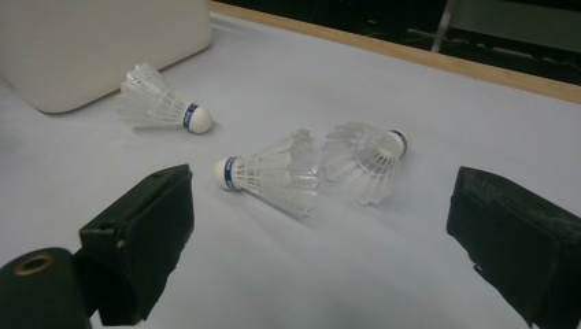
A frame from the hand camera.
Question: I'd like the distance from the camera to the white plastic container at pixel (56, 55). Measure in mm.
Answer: 280 mm.

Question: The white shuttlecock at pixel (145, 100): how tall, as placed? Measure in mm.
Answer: 56 mm.

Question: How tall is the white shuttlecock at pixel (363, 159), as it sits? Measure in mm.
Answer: 40 mm.

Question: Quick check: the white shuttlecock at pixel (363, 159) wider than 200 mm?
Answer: No.

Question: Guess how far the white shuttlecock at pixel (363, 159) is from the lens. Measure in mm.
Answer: 260 mm.

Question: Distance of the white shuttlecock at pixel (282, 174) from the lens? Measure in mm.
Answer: 193 mm.

